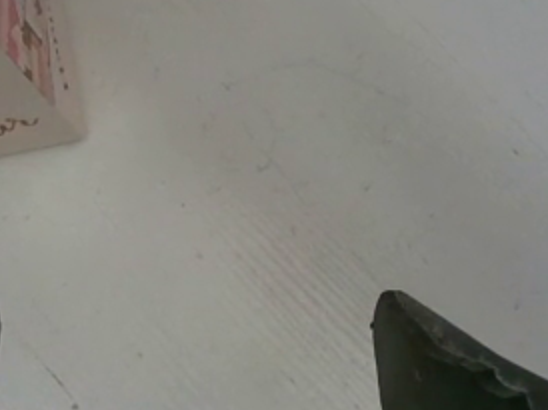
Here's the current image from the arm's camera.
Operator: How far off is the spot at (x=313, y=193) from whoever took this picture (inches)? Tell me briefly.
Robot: Looking through the camera, the spot at (x=313, y=193) is about 13.8 inches away.
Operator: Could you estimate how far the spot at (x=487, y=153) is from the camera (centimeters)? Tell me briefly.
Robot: In camera coordinates, the spot at (x=487, y=153) has a depth of 35.9 centimeters.
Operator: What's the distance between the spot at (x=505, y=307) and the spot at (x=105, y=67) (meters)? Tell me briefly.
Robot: The distance separating the spot at (x=505, y=307) and the spot at (x=105, y=67) is roughly 0.208 meters.
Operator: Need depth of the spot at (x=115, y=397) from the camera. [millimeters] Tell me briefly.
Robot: The distance from the camera to the spot at (x=115, y=397) is 330 millimeters.
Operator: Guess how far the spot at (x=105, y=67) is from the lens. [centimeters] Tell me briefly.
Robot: The spot at (x=105, y=67) appears at a camera distance of 35.8 centimeters.
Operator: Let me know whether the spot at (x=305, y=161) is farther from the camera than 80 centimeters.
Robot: No
